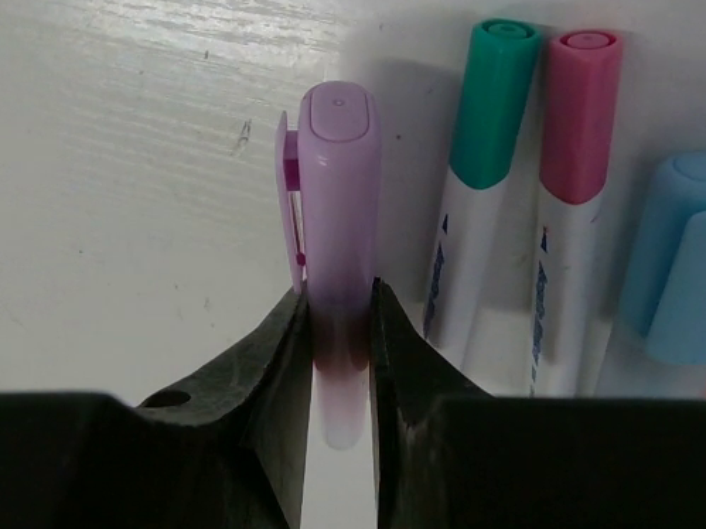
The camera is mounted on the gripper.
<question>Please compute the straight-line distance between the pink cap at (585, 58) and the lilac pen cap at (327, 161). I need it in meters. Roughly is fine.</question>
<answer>0.05 m</answer>
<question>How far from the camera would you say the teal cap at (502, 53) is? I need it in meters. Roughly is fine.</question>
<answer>0.10 m</answer>
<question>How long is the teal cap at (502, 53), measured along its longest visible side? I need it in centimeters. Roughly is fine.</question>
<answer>3 cm</answer>
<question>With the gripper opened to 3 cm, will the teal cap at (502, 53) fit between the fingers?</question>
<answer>Yes</answer>
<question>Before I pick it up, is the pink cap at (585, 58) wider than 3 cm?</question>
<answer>No</answer>
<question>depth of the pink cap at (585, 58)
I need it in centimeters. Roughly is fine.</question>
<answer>9 cm</answer>
